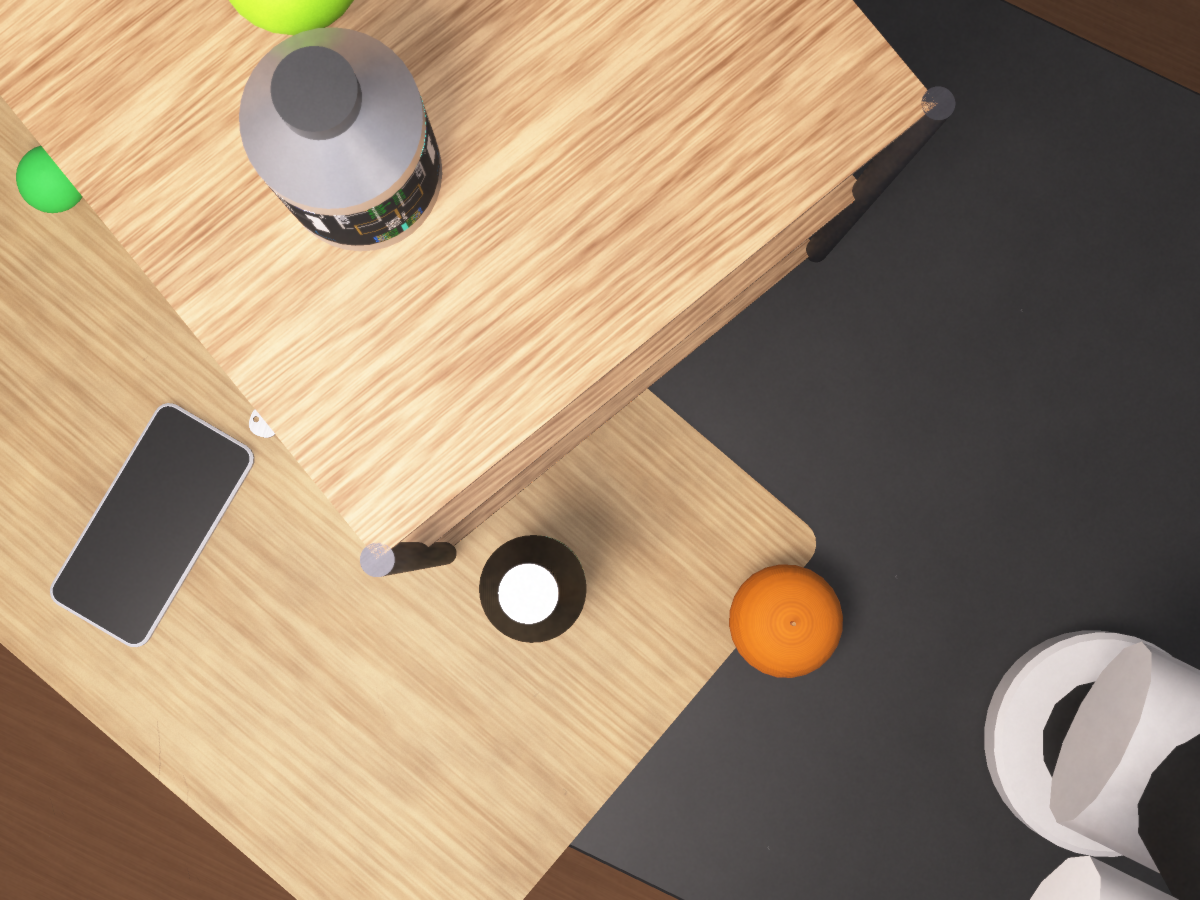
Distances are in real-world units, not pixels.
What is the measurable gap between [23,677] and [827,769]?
1.007 metres

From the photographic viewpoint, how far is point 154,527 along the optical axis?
44.42 inches

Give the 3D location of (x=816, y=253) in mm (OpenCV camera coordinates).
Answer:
(135, -123, 1121)

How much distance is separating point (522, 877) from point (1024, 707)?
330mm

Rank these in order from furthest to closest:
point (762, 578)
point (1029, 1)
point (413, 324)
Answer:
point (1029, 1) > point (762, 578) > point (413, 324)

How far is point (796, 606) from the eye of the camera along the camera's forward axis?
3.531 feet

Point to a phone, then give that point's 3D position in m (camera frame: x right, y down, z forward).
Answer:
[152, 525], at (-0.281, 0.047, 1.128)

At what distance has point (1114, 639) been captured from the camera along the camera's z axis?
110.8cm

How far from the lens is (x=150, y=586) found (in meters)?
1.126

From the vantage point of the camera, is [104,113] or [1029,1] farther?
[1029,1]

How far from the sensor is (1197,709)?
905mm

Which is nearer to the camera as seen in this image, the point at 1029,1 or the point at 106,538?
the point at 106,538

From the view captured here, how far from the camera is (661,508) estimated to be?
1141 millimetres

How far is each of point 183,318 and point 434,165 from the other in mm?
128

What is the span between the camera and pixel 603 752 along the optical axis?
1133 mm

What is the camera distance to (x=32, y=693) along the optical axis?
1.827m

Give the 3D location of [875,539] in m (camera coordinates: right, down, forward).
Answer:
(0.176, 0.057, 1.144)

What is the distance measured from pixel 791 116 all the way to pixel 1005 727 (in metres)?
0.494
